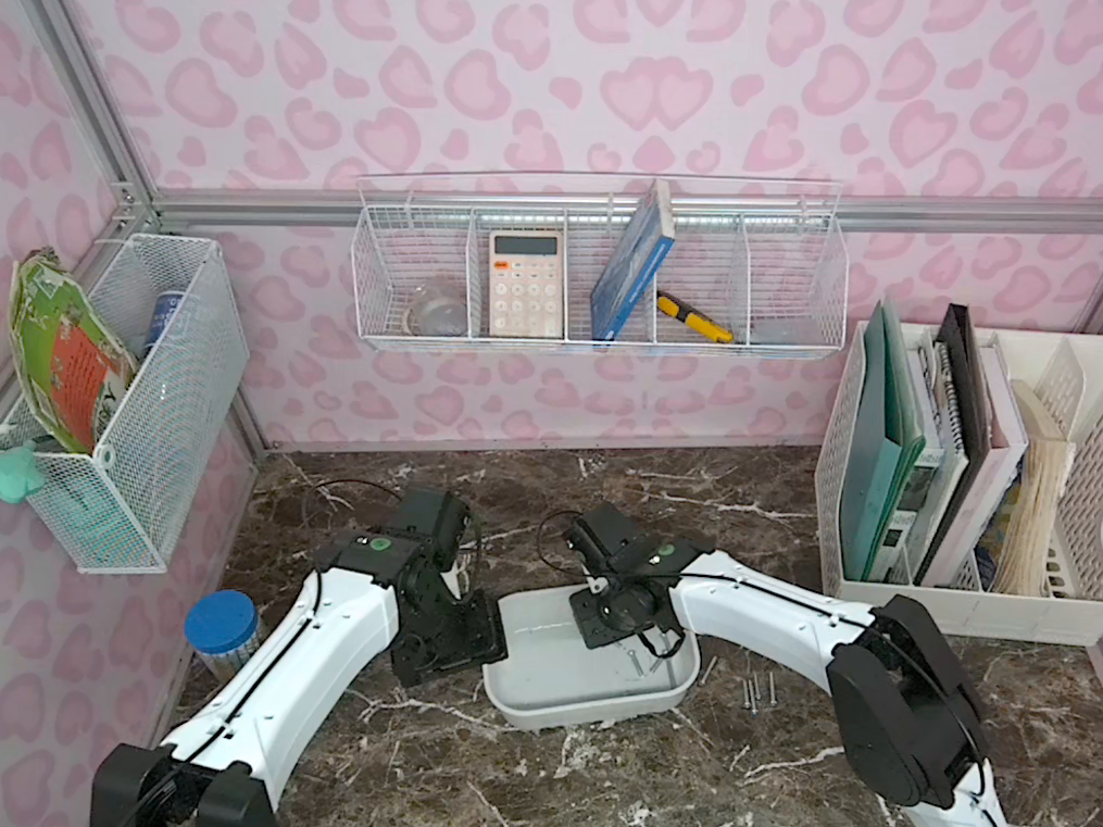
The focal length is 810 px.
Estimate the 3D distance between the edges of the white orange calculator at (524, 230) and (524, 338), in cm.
12.7
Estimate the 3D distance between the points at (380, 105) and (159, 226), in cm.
30.8
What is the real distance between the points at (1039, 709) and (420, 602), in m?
0.746
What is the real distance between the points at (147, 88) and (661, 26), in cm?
55.5
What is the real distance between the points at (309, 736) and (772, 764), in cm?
56.5
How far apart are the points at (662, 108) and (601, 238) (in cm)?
15.8
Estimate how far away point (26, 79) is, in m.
0.796
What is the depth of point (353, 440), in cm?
126.8
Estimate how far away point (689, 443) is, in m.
1.241
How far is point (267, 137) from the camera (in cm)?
92.2
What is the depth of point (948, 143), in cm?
93.3
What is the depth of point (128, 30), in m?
0.833
